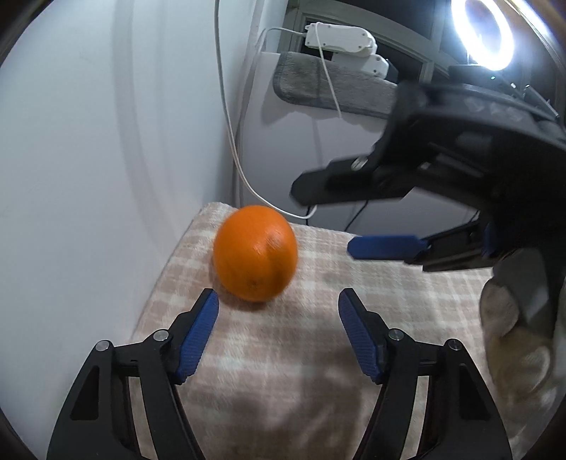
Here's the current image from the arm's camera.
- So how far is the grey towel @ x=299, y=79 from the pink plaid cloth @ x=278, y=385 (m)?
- 0.361 meters
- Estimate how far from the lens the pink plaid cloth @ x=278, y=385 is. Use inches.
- 4.7 inches
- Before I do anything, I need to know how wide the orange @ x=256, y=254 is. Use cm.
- 5.9 centimeters
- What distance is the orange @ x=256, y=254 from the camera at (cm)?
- 13.5 centimeters
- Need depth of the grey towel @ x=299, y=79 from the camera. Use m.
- 0.261 meters
